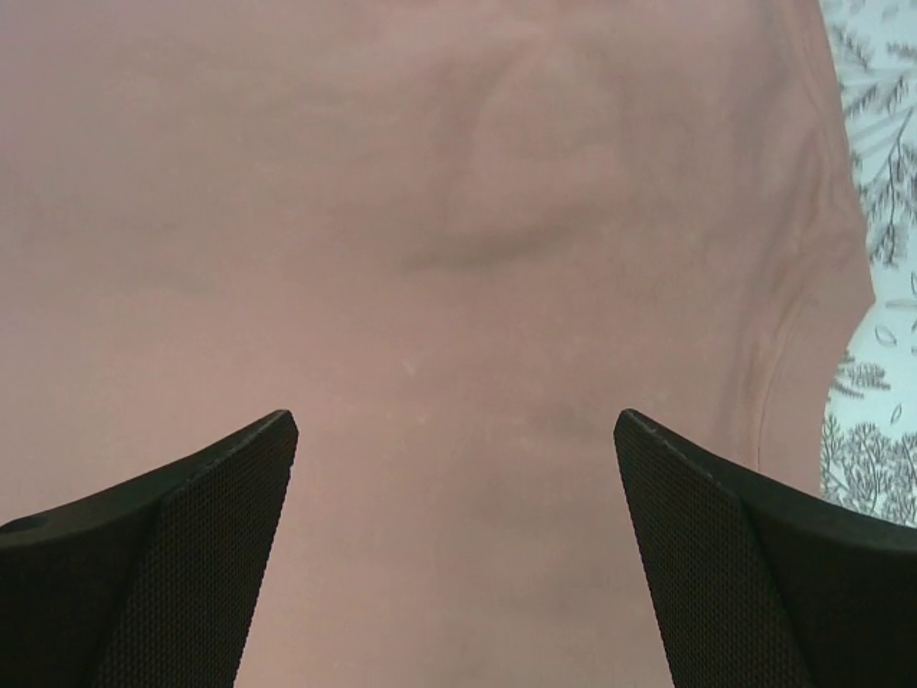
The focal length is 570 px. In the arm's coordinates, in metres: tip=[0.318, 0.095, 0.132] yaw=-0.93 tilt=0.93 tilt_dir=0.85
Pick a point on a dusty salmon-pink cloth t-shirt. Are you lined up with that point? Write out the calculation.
Dusty salmon-pink cloth t-shirt: pixel (453, 230)
Spot straight below the gripper: (525, 398)
Error right in the image ≈ -0.035 m
Error up in the image ≈ 0.081 m
Image right, in the arm's axes = (cos(yaw), sin(yaw)) = (cos(-0.93), sin(-0.93)) = (0.598, -0.802)
Image up, in the arm's axes = (-sin(yaw), cos(yaw)) = (0.802, 0.598)
Move = error right × image right + error up × image up = -0.035 × (0.598, -0.802) + 0.081 × (0.802, 0.598) = (0.044, 0.077) m
Goal = tip + move = (0.318, 0.095) + (0.044, 0.077) = (0.362, 0.172) m
Distance to move = √(0.044² + 0.077²) = 0.089 m
Lined up (within 0.02 m)? 0.089 ≥ 0.02, so no
